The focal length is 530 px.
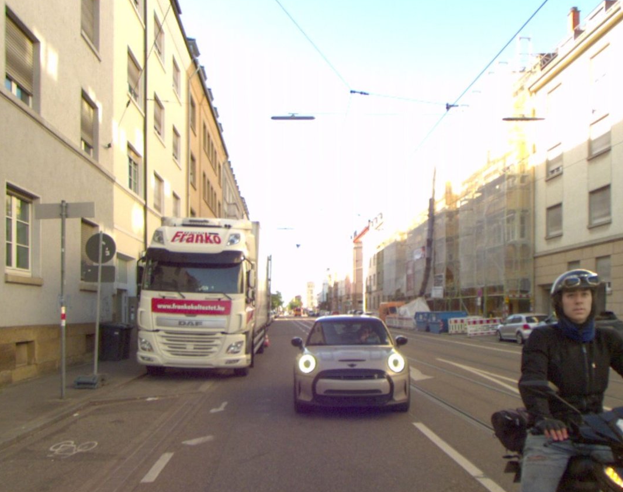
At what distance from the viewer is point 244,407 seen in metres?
8.91

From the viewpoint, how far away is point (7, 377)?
9.75m

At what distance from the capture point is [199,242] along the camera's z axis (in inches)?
463

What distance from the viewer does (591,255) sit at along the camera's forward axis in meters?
25.9

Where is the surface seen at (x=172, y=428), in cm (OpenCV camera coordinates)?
(-201, 265, 738)

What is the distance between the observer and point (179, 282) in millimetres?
11685

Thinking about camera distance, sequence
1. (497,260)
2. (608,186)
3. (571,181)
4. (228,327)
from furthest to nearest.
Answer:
(497,260), (571,181), (608,186), (228,327)

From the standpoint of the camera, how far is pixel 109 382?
1133cm

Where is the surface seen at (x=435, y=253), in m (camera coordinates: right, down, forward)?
(11.96, 1.01, 52.18)

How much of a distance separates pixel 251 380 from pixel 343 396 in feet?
19.7

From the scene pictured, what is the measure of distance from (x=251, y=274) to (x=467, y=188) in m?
29.1

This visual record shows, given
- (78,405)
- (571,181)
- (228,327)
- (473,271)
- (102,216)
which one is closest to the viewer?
(78,405)

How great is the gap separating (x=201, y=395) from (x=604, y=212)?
22.5 meters

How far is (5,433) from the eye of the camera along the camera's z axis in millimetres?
6576

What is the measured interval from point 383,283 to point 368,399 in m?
73.6

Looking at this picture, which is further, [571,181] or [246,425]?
[571,181]

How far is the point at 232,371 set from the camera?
11.3 m

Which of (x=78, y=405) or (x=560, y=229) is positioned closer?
(x=78, y=405)

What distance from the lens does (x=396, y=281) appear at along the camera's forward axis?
2396 inches

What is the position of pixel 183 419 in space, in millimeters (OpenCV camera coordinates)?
(-2003, 2712, 7937)

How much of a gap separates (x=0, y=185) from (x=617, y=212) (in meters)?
23.9

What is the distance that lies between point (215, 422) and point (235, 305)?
394 centimetres

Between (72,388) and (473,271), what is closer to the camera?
(72,388)
